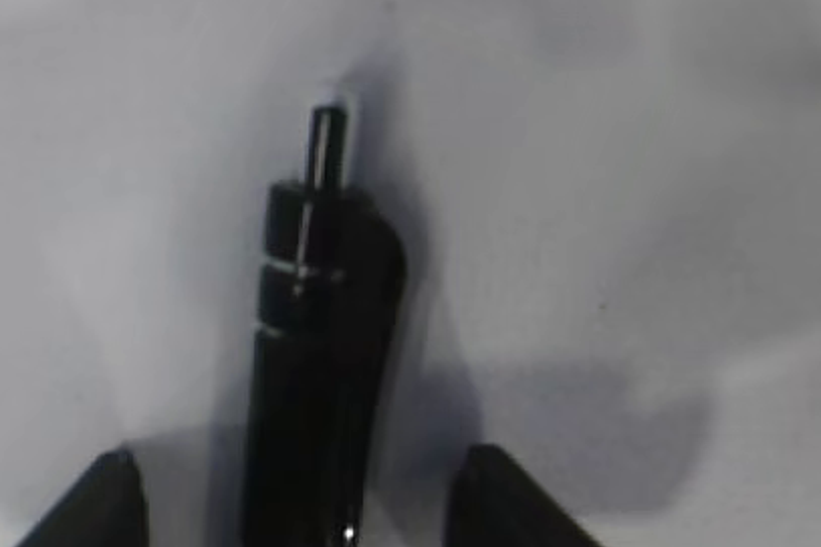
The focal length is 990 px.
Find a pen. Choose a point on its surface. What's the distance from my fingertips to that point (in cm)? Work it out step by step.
Where the fingertips would meet: at (293, 477), depth: about 12.1 cm
Pen: at (331, 279), depth: about 10.3 cm
Forward = object depth - fingertip depth = 10.3 - 12.1 = -1.8 cm
Right of the fingertips: about 0.4 cm
Down from the fingertips: about -2.4 cm
Total distance = sqrt(forward^2 + right^2 + down^2) = sqrt((-1.8)^2 + 0.4^2 + (-2.4)^2) = 3.0 cm
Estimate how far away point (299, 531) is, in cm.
11.0
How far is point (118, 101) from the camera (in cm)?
10.7
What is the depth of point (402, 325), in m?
0.11
